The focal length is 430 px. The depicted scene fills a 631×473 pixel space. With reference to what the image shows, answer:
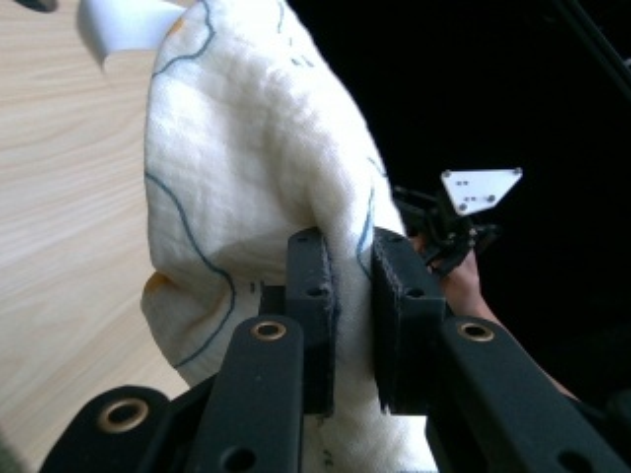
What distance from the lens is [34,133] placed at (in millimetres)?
316

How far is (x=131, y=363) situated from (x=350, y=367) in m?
0.238

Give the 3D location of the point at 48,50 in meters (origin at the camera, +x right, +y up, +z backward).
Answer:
(-0.232, 0.162, -0.365)

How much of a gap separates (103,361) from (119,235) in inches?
3.84

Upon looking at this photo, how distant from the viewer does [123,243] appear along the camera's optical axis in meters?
0.320

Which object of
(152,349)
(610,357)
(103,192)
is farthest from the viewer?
(610,357)

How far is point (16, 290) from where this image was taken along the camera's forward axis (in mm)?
253

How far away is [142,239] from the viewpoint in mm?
335

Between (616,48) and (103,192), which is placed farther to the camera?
(616,48)

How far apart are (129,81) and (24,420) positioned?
316 mm

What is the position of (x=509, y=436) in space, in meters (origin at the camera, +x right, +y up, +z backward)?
(0.022, -0.023, -0.049)

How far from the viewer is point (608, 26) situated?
1.019 m

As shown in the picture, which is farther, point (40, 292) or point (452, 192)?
point (452, 192)

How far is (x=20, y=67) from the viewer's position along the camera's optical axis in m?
0.336

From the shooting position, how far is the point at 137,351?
285 mm

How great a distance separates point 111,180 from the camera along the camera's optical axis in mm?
342

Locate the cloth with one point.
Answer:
[255, 178]

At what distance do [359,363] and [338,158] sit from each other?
0.042 meters
